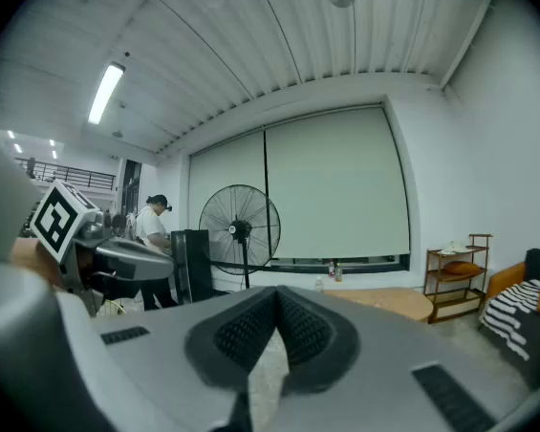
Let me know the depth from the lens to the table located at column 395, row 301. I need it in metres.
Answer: 0.78 meters
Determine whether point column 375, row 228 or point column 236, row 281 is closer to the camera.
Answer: point column 375, row 228
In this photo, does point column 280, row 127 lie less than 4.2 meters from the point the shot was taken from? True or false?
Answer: true
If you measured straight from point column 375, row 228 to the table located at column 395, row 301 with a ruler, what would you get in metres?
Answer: 0.92 meters
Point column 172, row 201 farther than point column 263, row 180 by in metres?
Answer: 0.60 meters
